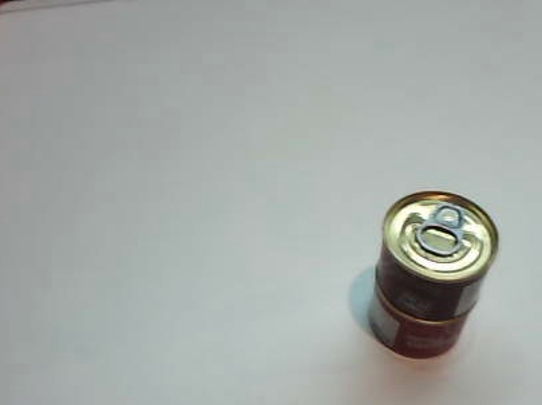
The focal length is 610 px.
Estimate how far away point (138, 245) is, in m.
0.36
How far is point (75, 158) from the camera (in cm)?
39.8
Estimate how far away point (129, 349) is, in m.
0.32
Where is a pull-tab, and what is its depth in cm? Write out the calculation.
Position in the image: (439, 234)
Opposite edges: (429, 218), (461, 247)
Size in the image = √((461 − 429)² + (247 − 218)²) = 43 px
Actual size ≈ 2.1 cm
Distance = focal length × actual size / size in the image = 610 × 2.1 / 43 = 29.8 cm
